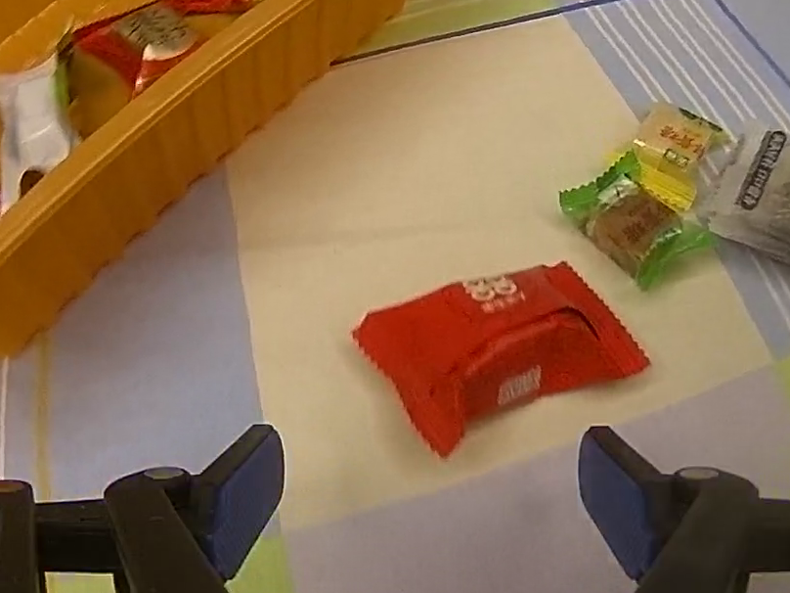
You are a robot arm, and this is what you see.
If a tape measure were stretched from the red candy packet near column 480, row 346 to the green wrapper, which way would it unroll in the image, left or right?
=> Right.
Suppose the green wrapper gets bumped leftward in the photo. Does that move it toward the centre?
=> Yes.
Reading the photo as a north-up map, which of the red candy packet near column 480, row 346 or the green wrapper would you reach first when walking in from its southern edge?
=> The red candy packet.
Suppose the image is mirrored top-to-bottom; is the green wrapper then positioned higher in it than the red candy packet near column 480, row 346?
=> No.
